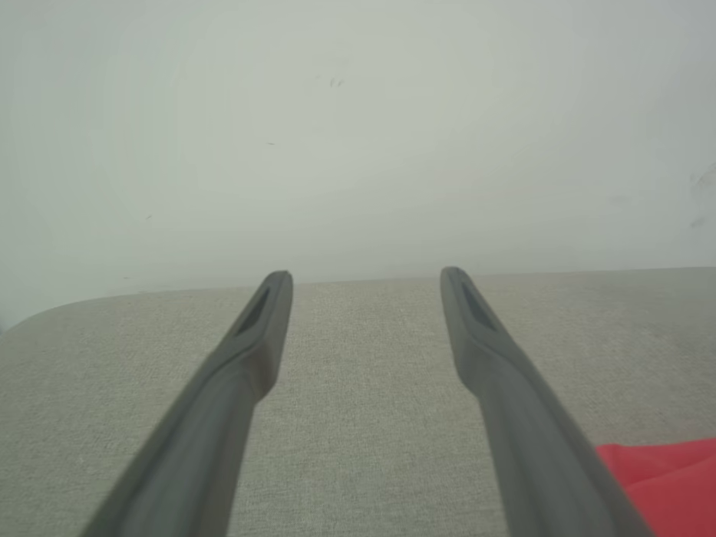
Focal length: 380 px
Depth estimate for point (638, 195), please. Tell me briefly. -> Roughly 68.2cm.
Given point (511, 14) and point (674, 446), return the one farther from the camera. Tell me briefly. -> I think point (511, 14).
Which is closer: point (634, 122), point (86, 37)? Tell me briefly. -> Point (86, 37), it seems.
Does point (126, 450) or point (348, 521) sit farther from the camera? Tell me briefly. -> That's point (126, 450).
